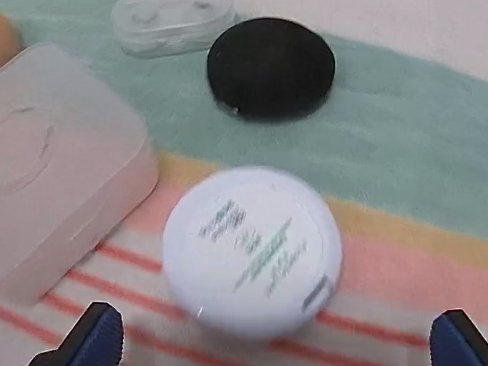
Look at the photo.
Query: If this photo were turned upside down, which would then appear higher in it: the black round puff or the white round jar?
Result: the white round jar
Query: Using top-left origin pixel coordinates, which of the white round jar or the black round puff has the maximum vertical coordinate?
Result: the white round jar
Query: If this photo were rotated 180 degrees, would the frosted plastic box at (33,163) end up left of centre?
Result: no
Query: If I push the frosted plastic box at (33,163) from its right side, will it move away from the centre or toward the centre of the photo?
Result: away from the centre
